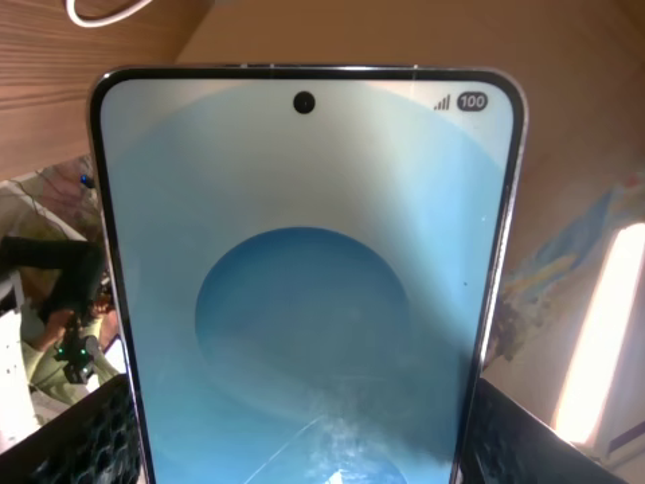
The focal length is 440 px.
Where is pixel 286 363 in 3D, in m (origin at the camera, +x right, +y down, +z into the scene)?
(-0.007, 0.024, 0.084)

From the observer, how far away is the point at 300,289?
7.9cm

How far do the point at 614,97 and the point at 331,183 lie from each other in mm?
859

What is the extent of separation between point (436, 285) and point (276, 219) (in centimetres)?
3.1

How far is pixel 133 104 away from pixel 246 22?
32.04 inches

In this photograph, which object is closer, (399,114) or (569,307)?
(399,114)

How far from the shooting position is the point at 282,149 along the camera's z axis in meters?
0.07

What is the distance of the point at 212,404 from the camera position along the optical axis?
0.284ft

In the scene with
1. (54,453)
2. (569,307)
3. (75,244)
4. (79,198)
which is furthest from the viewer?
(569,307)

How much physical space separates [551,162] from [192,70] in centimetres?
86.5

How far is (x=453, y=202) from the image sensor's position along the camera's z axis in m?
0.07

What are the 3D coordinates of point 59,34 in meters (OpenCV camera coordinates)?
(-0.302, -0.239, 0.483)

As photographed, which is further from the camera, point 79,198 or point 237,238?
point 79,198

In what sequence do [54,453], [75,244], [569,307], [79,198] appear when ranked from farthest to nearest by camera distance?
[569,307] → [79,198] → [75,244] → [54,453]

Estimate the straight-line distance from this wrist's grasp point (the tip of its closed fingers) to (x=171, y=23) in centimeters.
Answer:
76.2

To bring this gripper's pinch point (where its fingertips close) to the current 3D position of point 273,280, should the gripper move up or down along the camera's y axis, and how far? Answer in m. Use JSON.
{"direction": "up", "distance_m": 0.027}

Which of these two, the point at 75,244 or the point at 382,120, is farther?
the point at 75,244

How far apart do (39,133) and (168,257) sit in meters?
0.66

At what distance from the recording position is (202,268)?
0.08 meters

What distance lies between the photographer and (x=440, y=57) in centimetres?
75.3

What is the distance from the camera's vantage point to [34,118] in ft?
1.84

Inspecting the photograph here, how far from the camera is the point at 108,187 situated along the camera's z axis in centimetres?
7.2

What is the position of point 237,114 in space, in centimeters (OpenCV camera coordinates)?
(-1.4, -2.0, 6.9)

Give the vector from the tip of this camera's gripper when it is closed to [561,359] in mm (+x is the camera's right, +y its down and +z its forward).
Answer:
(1474, 692, 2645)

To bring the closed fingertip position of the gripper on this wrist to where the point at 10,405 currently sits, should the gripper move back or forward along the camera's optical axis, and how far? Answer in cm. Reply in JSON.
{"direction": "forward", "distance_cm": 36.7}

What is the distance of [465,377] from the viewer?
0.281ft

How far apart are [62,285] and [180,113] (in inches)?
76.75
